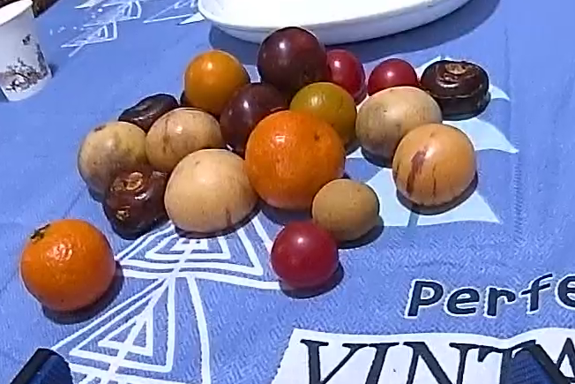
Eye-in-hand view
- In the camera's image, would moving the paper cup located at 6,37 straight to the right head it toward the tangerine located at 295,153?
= yes
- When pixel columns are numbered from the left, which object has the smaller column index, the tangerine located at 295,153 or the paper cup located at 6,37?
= the paper cup
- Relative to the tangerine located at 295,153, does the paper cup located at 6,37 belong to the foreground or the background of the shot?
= the background
